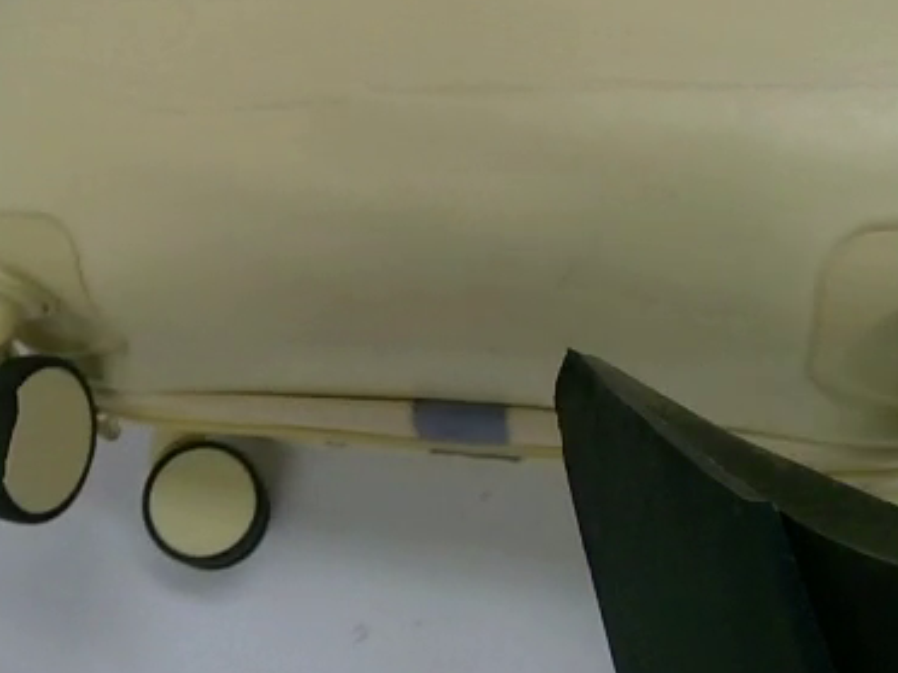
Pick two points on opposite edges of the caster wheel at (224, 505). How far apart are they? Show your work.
Real span ≈ 5.5 cm
Edges: (143, 505), (269, 505)
Span in pixels = 269 − 143 = 126 px
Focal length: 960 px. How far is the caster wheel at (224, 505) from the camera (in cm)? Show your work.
Distance = focal length × real span / span in pixels = 960 × 5.5 / 126 = 41.9 cm
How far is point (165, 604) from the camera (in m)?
0.455
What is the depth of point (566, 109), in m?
0.239
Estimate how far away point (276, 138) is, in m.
0.266
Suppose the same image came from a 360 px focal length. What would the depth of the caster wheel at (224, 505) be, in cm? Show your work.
Distance = focal length × real span / span in pixels = 360 × 5.5 / 126 = 15.7 cm
